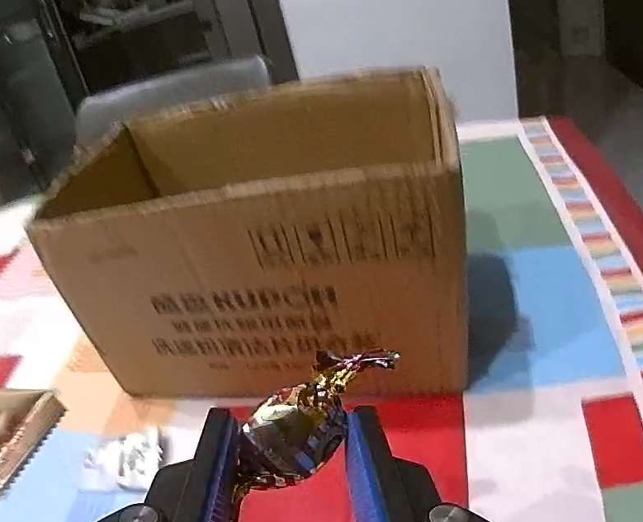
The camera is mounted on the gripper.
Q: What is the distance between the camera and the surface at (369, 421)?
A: Depth: 10.9 centimetres.
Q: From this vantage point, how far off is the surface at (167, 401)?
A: That's 33.5 centimetres.
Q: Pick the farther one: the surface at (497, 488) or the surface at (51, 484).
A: It would be the surface at (51, 484).
